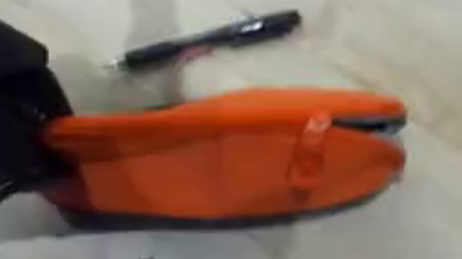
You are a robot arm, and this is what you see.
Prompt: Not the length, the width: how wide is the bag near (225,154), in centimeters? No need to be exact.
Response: about 8 centimeters

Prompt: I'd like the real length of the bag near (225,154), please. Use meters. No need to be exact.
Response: about 0.19 meters

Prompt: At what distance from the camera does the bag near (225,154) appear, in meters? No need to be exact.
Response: about 0.38 meters

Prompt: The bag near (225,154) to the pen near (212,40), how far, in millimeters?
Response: about 130 millimeters

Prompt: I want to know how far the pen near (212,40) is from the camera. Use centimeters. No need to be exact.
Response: about 47 centimeters

